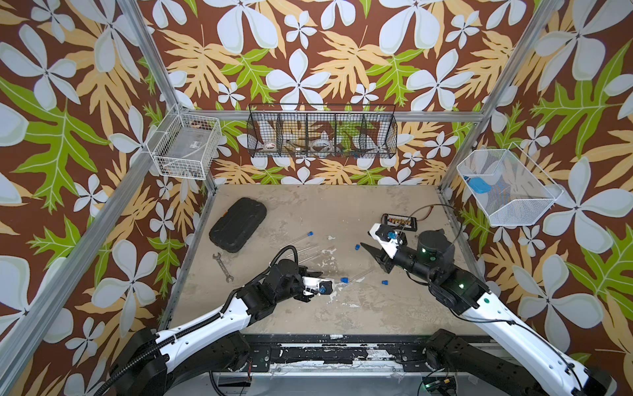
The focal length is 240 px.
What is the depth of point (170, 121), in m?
0.872
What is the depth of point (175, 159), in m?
0.766
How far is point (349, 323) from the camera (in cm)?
82.6
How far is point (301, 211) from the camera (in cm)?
113.7
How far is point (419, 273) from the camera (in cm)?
56.4
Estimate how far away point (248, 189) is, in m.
1.250
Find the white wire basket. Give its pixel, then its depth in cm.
(186, 146), 87.3 cm
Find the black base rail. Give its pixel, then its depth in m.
(389, 353), 0.768 m
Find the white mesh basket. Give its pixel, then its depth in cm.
(495, 178), 89.9 cm
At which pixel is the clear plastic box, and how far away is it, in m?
(190, 143), 0.875 m
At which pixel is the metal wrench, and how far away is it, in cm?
(229, 279), 92.0 cm
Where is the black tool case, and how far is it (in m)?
(238, 224), 1.005 m
